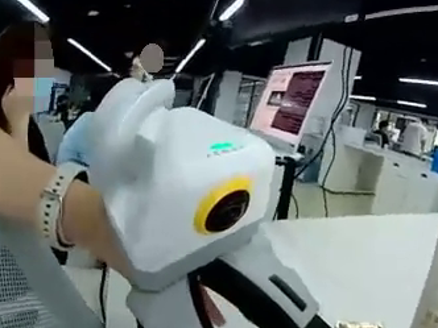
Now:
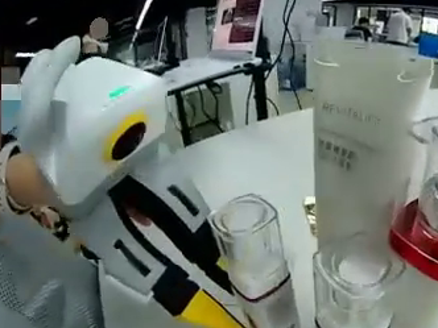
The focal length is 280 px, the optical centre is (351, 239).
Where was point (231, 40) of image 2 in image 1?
[274, 125]
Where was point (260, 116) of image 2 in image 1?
[280, 212]
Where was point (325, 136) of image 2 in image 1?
[437, 311]
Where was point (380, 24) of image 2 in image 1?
[397, 131]
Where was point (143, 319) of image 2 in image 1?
out of view
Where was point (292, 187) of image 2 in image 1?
[322, 304]
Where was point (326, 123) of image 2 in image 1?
out of view
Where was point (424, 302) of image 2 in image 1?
out of view
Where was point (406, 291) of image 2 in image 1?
out of view
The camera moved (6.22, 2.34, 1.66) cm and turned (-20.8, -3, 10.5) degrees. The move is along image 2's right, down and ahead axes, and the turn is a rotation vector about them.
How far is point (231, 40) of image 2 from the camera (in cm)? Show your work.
Same point in image 1: (274, 125)
Lens distortion: too large to triangulate
Depth by eye ≈ 53.6 cm
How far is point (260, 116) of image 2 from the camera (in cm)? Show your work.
Same point in image 1: (280, 212)
Lens distortion: too large to triangulate
Depth by eye ≈ 75.3 cm
